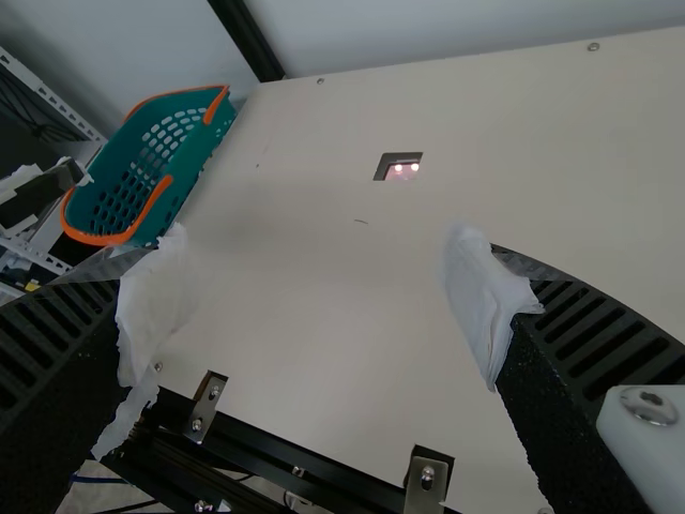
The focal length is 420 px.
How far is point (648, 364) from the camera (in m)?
0.068
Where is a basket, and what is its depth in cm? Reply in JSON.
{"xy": [146, 171], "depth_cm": 93.8}
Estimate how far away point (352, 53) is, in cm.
77.0
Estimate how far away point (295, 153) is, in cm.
69.4
